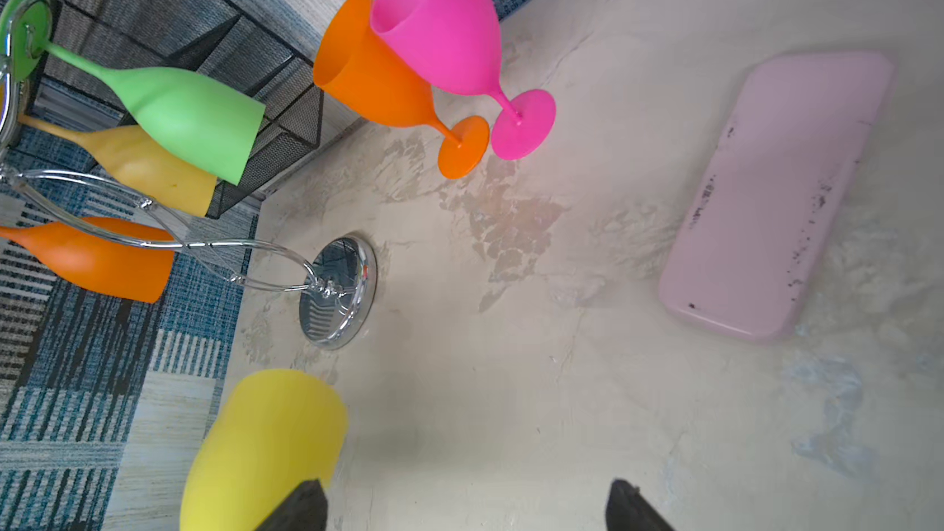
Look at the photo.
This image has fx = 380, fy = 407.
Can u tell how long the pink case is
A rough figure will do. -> 17 centimeters
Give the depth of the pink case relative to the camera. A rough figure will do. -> 22 centimeters
